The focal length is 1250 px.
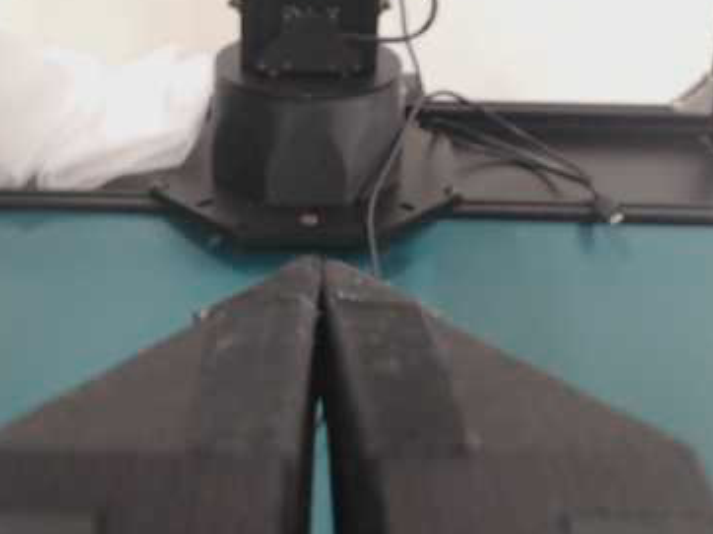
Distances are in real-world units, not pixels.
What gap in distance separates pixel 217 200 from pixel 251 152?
0.137ft

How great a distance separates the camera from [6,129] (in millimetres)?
781

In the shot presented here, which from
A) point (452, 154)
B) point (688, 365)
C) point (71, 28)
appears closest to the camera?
point (688, 365)

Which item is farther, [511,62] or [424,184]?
[511,62]

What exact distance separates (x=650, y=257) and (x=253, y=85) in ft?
0.826

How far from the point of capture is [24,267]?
27.83 inches

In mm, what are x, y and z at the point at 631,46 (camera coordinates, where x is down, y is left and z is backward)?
(-206, -255, -1178)

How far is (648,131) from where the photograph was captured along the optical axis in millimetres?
883

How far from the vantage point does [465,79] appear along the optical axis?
119.7 cm

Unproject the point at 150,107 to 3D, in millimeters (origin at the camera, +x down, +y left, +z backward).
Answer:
(-104, 133, -804)

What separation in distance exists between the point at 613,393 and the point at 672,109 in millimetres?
323

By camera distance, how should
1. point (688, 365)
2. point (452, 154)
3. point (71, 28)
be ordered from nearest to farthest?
point (688, 365), point (452, 154), point (71, 28)

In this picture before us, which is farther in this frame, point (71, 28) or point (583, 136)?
point (71, 28)

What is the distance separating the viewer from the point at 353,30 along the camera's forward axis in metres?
0.690

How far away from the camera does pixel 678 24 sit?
1165 mm

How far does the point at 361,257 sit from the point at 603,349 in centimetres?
14.2

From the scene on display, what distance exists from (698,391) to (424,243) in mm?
186

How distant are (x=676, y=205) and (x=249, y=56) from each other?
0.282 meters

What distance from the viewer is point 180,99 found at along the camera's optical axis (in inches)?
31.88

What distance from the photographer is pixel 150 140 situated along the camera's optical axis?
31.01 inches

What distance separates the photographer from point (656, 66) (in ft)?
3.899

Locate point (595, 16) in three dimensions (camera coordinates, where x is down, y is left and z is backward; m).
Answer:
(-0.231, -0.220, -1.163)

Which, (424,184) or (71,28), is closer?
(424,184)
